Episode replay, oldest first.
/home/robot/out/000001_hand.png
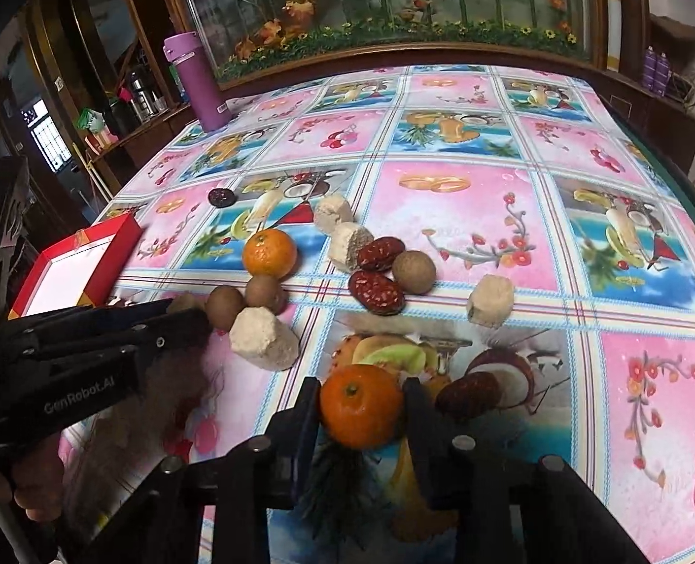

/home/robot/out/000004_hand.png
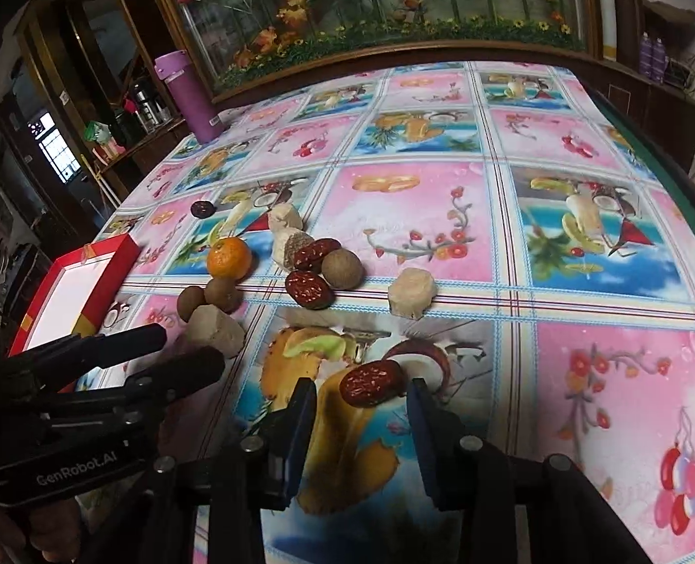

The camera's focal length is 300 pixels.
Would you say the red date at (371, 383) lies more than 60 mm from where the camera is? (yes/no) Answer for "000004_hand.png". Yes.
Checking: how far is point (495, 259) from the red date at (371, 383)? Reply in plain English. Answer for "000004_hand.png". The 3D distance between point (495, 259) and the red date at (371, 383) comes to 100 mm.
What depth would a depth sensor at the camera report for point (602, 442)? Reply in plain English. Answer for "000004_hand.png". In camera coordinates, point (602, 442) has a depth of 80 mm.
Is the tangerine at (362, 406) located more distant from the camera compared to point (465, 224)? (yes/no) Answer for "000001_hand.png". No.
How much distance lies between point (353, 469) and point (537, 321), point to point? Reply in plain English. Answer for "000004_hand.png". A straight line from point (353, 469) to point (537, 321) would be 110 mm long.
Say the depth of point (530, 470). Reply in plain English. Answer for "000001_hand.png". From where the picture was taken, point (530, 470) is about 60 mm away.
